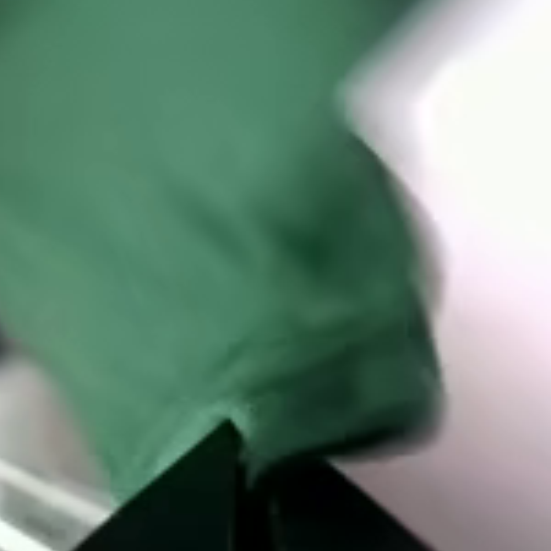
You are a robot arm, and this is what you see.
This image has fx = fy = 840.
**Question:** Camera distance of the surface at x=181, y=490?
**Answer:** The estimated depth of the surface at x=181, y=490 from the camera is 12.5 centimetres.

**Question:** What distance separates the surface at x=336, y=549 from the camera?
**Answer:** The camera's distance to the surface at x=336, y=549 comes out to 10.6 centimetres.

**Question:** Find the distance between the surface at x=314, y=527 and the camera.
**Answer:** The z-distance from the camera to the surface at x=314, y=527 is 11.3 centimetres.

